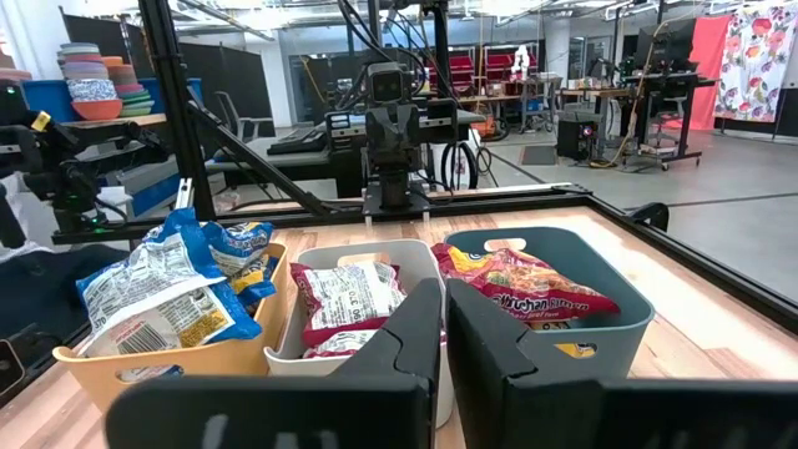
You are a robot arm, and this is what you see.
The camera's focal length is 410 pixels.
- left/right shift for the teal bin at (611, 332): 13 cm to the right
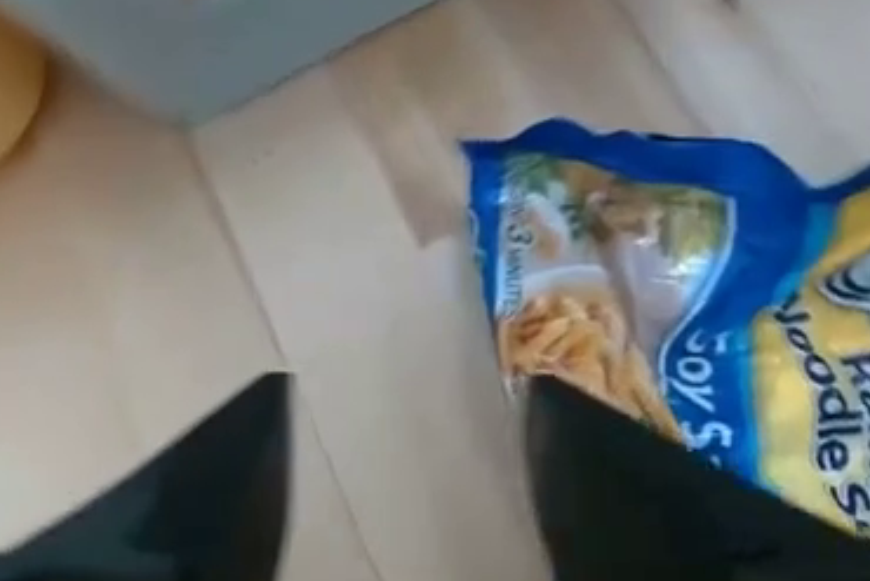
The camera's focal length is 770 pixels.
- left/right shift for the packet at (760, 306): 8 cm to the right
